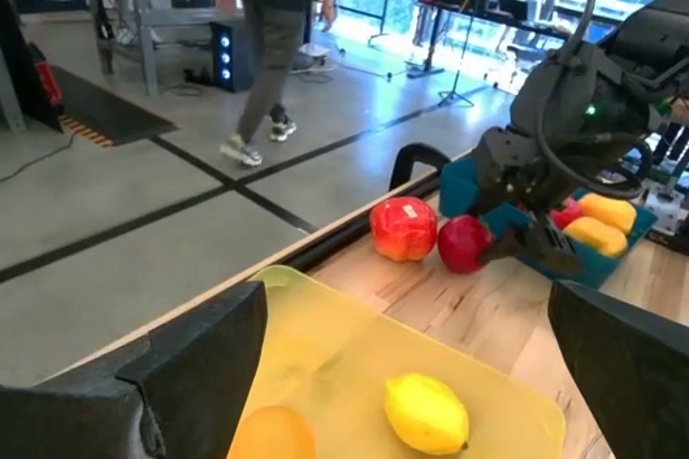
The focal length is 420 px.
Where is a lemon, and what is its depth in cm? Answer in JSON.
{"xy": [427, 415], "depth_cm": 29.5}
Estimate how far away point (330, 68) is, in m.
4.332
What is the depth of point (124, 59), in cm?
345.3
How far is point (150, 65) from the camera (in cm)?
292.0
